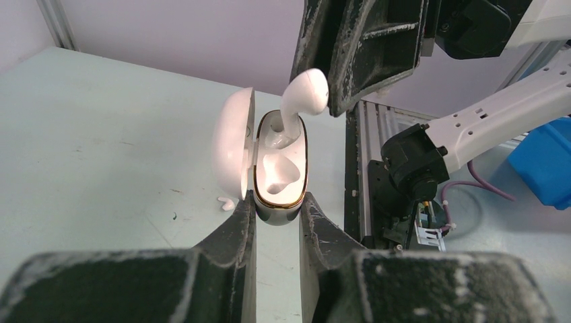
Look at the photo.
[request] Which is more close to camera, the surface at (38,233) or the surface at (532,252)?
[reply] The surface at (38,233)
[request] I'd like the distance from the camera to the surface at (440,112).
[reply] About 70.8 cm
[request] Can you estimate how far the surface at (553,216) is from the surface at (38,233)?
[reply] About 84.3 cm
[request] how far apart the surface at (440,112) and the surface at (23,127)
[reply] About 85.6 cm
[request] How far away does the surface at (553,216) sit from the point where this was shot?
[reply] About 54.3 cm
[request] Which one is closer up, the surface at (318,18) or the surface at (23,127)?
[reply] The surface at (318,18)
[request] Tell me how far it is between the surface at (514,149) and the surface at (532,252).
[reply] About 24.0 cm
